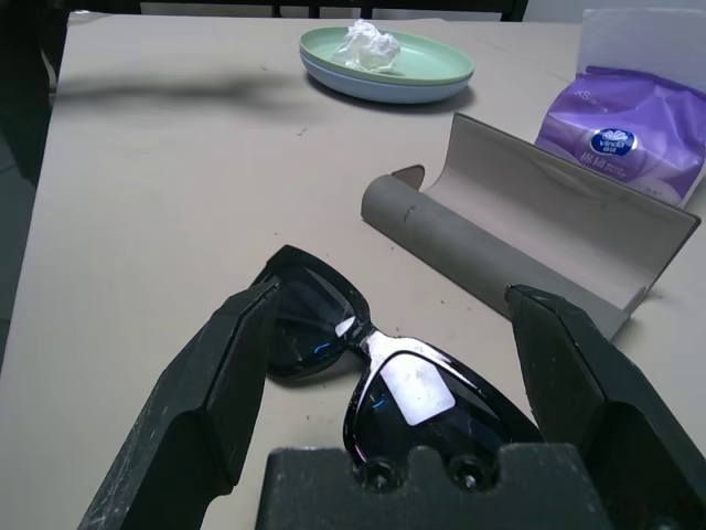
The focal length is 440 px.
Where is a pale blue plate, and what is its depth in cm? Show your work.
Position in the image: (386, 93)
Edge pixels: (308, 73), (453, 95)
Span in the image = √((453 - 308)² + (95 - 73)²) = 147 px
Actual span ≈ 14.4 cm
Distance from the camera = focal length · actual span / span in the image = 440 · 14.4 / 147 = 43.1 cm
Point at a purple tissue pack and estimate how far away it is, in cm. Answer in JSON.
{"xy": [629, 120], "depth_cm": 31.4}
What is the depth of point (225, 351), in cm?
8.8
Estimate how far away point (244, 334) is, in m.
0.10
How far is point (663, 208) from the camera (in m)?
0.21
